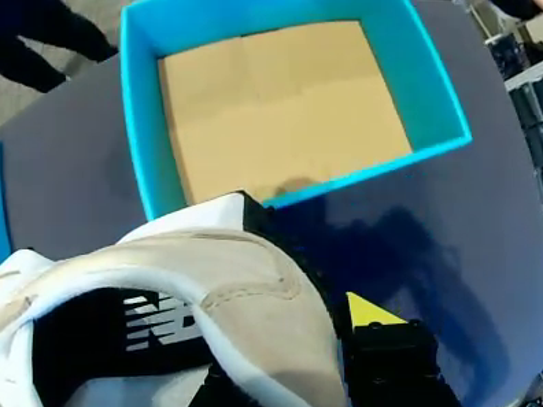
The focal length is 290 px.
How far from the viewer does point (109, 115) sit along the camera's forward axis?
40.8 cm

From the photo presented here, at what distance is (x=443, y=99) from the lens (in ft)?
0.986

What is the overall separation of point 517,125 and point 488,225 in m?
0.247

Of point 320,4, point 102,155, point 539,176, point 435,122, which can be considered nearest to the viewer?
point 435,122

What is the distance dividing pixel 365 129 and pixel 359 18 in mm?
212

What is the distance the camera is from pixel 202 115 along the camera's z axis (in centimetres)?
40.6

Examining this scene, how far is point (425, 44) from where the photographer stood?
29.0 centimetres

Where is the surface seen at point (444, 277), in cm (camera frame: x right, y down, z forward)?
(28.6, 13.1, 41.1)

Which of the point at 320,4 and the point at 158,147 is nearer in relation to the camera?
the point at 158,147

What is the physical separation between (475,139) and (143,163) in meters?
0.532

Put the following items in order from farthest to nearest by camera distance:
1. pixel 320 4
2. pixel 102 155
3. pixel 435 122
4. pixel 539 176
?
pixel 539 176, pixel 102 155, pixel 320 4, pixel 435 122

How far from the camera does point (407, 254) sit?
1.350 ft

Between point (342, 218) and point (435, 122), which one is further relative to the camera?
point (342, 218)

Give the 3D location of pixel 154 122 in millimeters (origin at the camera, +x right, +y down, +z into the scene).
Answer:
(-156, -101, 345)

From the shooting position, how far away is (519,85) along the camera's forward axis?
940 millimetres

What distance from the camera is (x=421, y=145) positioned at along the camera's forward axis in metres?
0.384

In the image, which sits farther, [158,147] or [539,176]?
[539,176]

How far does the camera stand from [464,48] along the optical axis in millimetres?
438

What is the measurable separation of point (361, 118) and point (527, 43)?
1735 millimetres

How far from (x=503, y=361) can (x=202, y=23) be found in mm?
861

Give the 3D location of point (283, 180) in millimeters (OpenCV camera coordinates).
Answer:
(16, -33, 407)

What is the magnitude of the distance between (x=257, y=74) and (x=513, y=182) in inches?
20.80

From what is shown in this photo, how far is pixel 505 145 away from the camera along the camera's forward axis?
1.405ft
